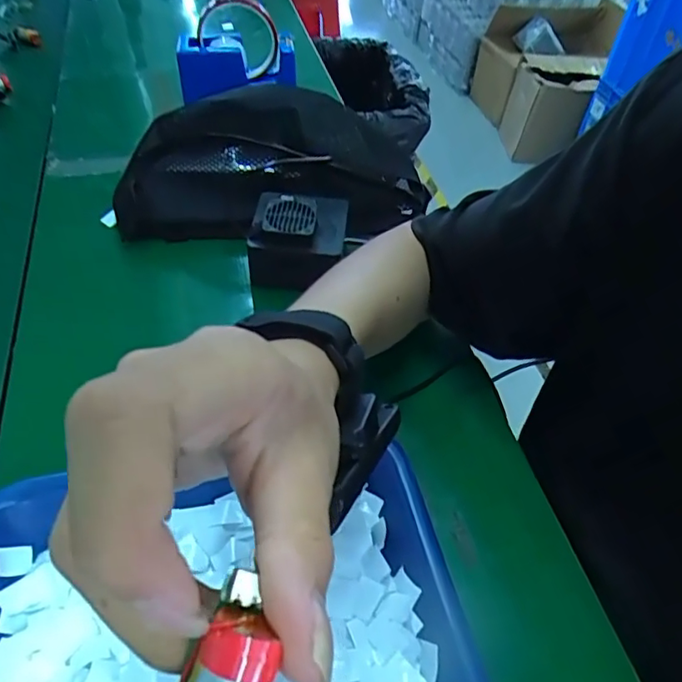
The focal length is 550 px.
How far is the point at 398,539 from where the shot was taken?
315mm

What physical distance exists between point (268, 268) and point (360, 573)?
0.250 m

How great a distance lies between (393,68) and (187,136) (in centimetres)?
95.2

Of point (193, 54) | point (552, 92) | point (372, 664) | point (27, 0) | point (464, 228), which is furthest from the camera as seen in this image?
point (552, 92)

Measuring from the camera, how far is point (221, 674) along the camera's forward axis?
0.331ft

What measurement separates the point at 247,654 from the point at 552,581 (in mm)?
291

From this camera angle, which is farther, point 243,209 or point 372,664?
point 243,209

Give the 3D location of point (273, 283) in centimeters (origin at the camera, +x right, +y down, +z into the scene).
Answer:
(-5.8, -4.9, 47.0)

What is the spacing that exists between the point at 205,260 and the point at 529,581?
390 mm

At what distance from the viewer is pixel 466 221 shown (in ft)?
1.141

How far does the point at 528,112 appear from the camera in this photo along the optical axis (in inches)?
79.21

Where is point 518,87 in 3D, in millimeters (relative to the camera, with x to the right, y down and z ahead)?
(668, -954, 2086)

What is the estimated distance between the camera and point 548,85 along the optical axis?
6.529 ft

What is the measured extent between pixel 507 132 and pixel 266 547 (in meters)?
2.217

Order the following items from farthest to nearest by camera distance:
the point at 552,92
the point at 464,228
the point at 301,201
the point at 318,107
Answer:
1. the point at 552,92
2. the point at 318,107
3. the point at 301,201
4. the point at 464,228

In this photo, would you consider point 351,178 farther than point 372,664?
Yes

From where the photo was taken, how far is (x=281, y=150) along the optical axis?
462mm

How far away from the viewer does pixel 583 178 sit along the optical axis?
27.2 centimetres

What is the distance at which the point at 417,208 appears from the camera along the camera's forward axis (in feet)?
1.805

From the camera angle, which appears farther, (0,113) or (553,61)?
(553,61)

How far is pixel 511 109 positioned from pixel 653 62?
1.754ft

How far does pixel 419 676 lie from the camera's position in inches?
10.73

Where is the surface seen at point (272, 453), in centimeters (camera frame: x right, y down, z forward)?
(-1.9, 3.1, 15.0)
